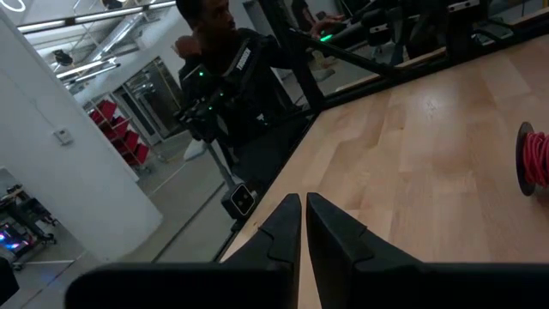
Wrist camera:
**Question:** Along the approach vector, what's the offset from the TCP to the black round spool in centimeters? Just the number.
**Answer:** 13.4

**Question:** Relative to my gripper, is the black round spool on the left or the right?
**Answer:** right

